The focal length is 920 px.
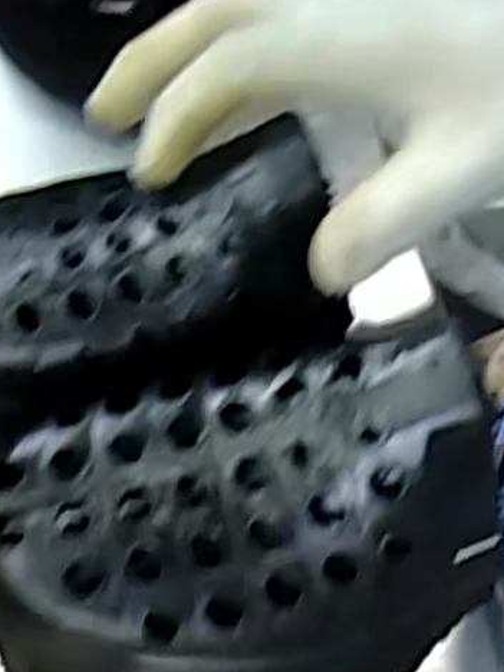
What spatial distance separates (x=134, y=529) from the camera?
24.1 cm

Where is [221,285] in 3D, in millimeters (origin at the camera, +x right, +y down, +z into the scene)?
(-9, -15, 267)

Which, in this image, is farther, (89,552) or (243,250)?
(243,250)

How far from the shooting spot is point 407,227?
9.89 inches

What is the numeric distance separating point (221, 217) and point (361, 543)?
3.86 inches

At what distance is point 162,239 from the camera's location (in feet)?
0.873

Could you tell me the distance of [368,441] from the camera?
9.24 inches

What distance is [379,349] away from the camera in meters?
0.244

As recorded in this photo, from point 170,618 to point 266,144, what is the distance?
0.442ft

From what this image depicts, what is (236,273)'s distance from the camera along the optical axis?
267 millimetres

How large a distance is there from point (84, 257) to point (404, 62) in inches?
4.20

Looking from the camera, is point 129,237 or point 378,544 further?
point 129,237

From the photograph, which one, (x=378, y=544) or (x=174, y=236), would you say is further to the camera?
(x=174, y=236)

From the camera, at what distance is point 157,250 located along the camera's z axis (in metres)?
0.265

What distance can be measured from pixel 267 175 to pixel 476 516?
0.111 meters

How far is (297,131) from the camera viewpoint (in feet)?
0.883

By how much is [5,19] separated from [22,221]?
25.0 centimetres

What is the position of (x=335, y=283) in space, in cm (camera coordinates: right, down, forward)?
(2.2, -1.4, 25.1)

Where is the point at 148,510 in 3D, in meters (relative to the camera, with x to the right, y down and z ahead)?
(-0.027, 0.046, 0.242)

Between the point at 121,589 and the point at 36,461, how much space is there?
4.1cm

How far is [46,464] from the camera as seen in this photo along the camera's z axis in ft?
0.814
